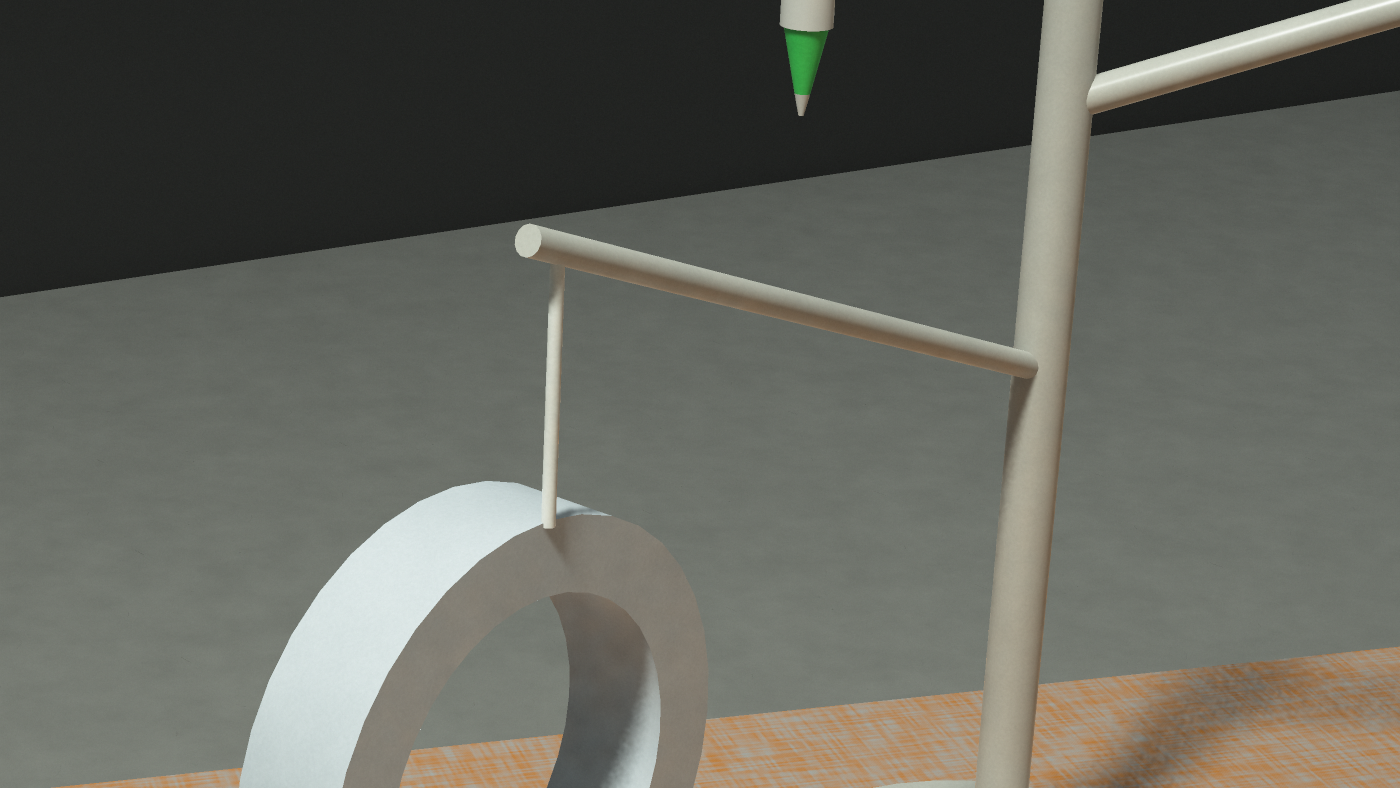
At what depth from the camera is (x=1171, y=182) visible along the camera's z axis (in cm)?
453.8

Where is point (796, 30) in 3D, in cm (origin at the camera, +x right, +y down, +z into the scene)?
(2.6, -9.7, 79.1)

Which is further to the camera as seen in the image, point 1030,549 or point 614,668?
point 1030,549

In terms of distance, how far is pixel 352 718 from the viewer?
0.52 meters

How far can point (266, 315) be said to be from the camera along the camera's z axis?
368.8cm

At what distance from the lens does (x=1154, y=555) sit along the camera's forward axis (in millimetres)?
3070

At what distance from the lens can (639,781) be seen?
591 mm

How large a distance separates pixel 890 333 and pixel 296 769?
0.16 m

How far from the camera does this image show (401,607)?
0.53m

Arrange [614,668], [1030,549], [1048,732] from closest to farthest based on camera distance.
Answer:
[614,668] < [1030,549] < [1048,732]

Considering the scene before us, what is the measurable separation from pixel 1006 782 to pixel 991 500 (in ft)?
8.26

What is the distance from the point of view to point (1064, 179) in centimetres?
64.7

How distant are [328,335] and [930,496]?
84.1 centimetres

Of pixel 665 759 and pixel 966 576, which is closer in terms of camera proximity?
pixel 665 759

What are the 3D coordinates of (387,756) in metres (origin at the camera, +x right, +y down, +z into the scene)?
(-0.055, 0.064, 0.524)

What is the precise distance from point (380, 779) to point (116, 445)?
9.068 ft

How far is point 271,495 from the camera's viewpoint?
3.11m

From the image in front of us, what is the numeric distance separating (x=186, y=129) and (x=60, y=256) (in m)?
0.23

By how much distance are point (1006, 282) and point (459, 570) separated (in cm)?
349.0

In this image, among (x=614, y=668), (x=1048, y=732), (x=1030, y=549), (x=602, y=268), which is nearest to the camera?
(x=602, y=268)

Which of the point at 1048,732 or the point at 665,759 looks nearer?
the point at 665,759

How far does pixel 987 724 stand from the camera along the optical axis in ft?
2.27

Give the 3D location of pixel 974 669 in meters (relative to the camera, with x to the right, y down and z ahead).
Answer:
(0.257, 0.258, 2.774)
